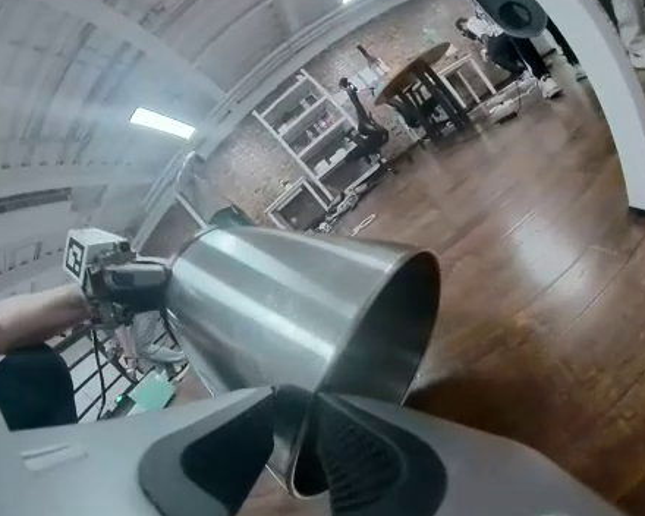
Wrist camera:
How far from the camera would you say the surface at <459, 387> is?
about 20.8 cm

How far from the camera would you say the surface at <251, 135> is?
about 348.5 cm

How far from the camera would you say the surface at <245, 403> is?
about 7.4 cm

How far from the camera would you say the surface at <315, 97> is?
about 327.5 cm

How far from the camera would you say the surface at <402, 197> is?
about 117.6 cm

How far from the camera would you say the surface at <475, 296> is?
about 30.6 cm

